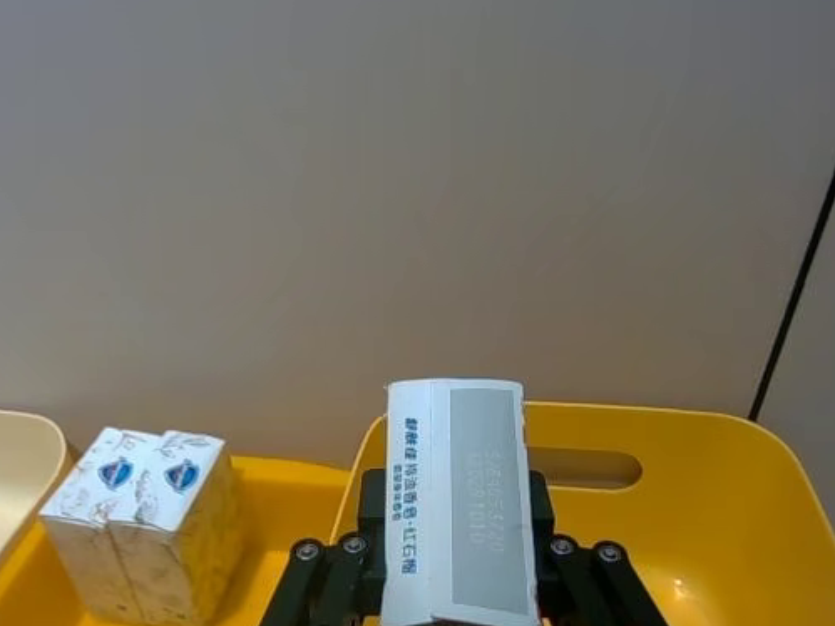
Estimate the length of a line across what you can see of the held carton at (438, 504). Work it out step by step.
True size ≈ 3.2 cm
Edges: (386, 503), (530, 506)
Size in the image = sqrt((530 - 386)^2 + (506 - 503)^2) = 144 px
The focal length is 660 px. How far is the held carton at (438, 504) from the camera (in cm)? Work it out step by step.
Depth = focal length * true size / size in the image = 660 * 3.2 / 144 = 14.7 cm
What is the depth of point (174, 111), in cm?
27.1
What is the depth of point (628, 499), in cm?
35.6
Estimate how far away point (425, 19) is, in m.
0.23
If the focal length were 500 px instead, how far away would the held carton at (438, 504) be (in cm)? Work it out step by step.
Depth = focal length * true size / size in the image = 500 * 3.2 / 144 = 11.1 cm
